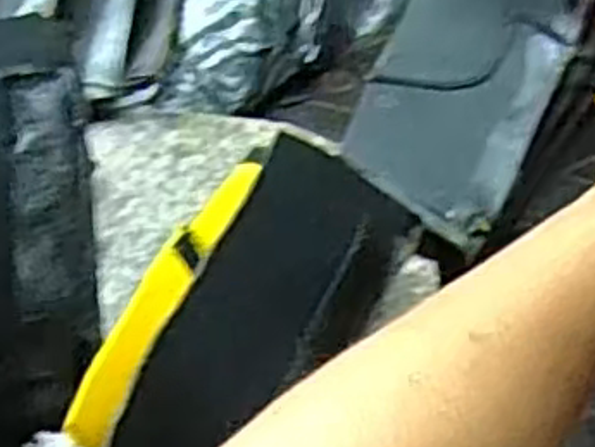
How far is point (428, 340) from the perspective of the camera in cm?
27.0

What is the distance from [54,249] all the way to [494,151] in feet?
0.670

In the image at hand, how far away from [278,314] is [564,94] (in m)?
0.201

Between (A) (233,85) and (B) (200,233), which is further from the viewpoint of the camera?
(A) (233,85)

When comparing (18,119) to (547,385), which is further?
(18,119)

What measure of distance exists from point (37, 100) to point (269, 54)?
0.182 metres

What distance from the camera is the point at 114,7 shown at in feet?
1.757

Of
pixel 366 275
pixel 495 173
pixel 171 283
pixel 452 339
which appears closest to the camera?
pixel 452 339

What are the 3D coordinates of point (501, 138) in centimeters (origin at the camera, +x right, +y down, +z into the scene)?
(9.2, -3.8, 46.9)

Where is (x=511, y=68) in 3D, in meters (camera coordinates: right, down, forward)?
(0.100, -0.073, 0.489)

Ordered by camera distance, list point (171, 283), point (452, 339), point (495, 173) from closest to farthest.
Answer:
point (452, 339)
point (171, 283)
point (495, 173)

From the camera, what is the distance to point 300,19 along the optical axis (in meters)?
0.543

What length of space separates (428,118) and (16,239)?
0.206 m

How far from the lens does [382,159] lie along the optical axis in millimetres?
464

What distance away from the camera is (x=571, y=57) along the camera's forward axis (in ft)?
1.608

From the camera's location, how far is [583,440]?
395mm

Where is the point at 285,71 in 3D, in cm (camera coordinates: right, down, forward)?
(-0.6, -7.8, 53.9)

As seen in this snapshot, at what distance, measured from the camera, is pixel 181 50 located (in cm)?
51.9

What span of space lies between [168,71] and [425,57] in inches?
4.93

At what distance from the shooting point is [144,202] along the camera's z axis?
18.58 inches

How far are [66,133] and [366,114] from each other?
15.9 cm

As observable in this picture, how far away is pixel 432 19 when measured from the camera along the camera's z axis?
502mm

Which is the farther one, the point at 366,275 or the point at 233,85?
the point at 233,85
